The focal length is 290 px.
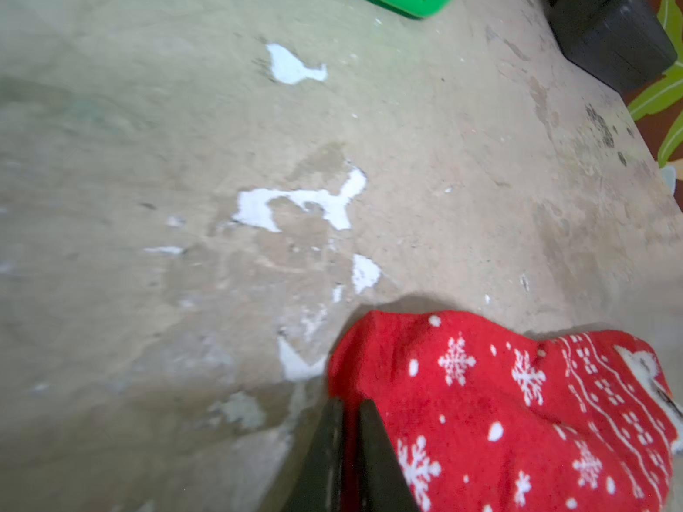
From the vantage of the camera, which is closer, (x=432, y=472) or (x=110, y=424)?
(x=110, y=424)

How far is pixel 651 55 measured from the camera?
354 millimetres

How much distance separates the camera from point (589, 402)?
14.2 centimetres

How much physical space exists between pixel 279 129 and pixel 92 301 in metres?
0.085

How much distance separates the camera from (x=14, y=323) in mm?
74

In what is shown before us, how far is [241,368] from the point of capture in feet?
0.303

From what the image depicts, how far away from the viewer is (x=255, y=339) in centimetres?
9.6

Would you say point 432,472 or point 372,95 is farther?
point 372,95

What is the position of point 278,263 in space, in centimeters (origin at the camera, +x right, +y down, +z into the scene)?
(-2.3, 0.2, 10.7)

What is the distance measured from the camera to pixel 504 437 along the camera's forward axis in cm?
10.9

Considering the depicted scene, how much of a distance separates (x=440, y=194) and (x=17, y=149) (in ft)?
0.534

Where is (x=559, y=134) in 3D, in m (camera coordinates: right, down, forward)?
(0.200, -0.105, 0.261)

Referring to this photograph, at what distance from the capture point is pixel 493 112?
21.6 cm

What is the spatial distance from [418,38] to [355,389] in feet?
0.701

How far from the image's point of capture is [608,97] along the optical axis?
382 mm

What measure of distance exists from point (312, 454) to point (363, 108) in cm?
14.3

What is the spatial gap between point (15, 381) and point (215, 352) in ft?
0.139

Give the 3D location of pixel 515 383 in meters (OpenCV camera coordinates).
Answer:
(0.077, 0.052, 0.127)

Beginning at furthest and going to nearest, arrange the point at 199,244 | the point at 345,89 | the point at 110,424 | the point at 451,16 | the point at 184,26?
the point at 451,16 → the point at 345,89 → the point at 184,26 → the point at 199,244 → the point at 110,424

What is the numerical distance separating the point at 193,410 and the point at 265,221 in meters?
0.060

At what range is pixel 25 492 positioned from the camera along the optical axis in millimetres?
67

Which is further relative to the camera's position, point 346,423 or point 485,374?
point 485,374

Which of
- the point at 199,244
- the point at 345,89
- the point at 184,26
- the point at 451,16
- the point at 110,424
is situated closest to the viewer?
the point at 110,424
